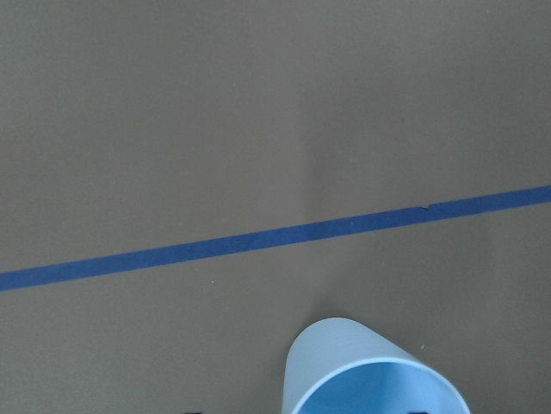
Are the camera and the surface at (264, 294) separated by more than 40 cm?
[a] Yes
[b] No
[b]
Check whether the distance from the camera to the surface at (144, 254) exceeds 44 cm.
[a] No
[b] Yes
[a]
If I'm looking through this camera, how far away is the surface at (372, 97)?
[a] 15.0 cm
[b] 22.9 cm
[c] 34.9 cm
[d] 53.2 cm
[b]
